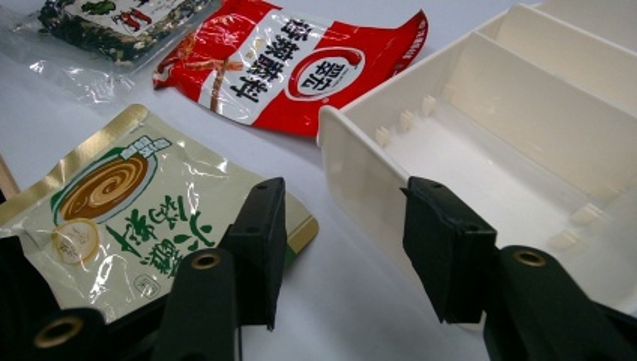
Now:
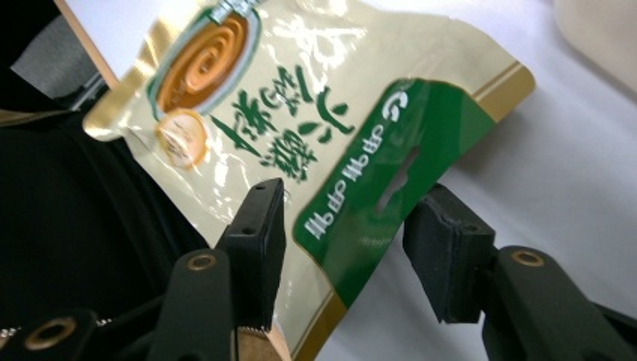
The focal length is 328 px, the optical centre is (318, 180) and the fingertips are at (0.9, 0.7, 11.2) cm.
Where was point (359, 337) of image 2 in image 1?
out of view
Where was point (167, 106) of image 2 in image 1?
[68, 215]
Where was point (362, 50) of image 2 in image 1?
[226, 191]
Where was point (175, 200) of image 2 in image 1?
[55, 291]
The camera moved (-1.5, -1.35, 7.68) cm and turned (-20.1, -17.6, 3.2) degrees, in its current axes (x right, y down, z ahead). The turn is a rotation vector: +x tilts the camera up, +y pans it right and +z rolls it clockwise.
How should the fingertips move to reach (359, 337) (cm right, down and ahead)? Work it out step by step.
Same point in image 1: out of view, so can't triangulate
Depth ≈ 12.2 cm
Right of the camera = (x - centre x) × depth / focal length = (359 - 318) × 12.2 / 328 = 1.5 cm
Down from the camera = (y - centre y) × depth / focal length = (337 - 180) × 12.2 / 328 = 5.8 cm
From the fingertips = (right, down, depth) - fingertips = (1.5, 5.8, 12.2) - (0.9, 0.7, 11.2) = (0.6, 5.1, 1.0) cm
Between the fingers? no
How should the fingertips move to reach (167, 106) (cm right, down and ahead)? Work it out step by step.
Same point in image 1: (68, 215)
Lens distortion: small
With the camera's turn undone = (68, 215) rotated by (20.1, 17.6, -3.2) degrees = (197, 111)
Disparity in x = 197 - 167 = 30 px
Pixels from centre = 197 - 318 = -121 px
Depth = (focal length × move right - pixels from centre × move ahead) / disparity = (328 × (-1.5) - (-121) × 7.68) / 30 = (-492 - (-929.28)) / 30 = 437.28 / 30 = 14.6 cm
Right of the camera = (x - centre x) × depth / focal length = (167 - 318) × 14.6 / 328 = -6.7 cm
Down from the camera = (y - centre y) × depth / focal length = (106 - 180) × 14.6 / 328 = -3.3 cm
From the fingertips = (right, down, depth) - fingertips = (-6.7, -3.3, 14.6) - (0.9, 0.7, 11.2) = (-7.6, -4.0, 3.4) cm
Between the fingers? no
